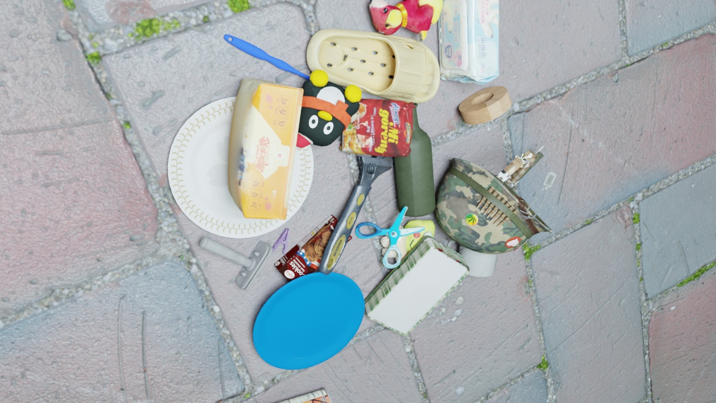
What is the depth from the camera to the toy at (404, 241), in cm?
101.8
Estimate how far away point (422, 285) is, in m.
0.994
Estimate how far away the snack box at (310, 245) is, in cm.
95.0
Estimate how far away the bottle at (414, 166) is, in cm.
95.3
